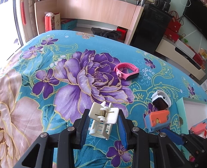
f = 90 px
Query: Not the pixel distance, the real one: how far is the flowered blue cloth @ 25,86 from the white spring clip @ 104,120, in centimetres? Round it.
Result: 18 cm.
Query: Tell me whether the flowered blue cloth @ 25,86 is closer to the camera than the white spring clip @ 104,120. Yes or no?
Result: No.
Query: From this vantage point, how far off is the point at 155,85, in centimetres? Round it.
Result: 23 cm.
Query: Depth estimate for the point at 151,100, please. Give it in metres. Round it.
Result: 0.20 m.
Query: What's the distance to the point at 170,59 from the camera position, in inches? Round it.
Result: 43 in.
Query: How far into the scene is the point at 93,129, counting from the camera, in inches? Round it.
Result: 4 in.
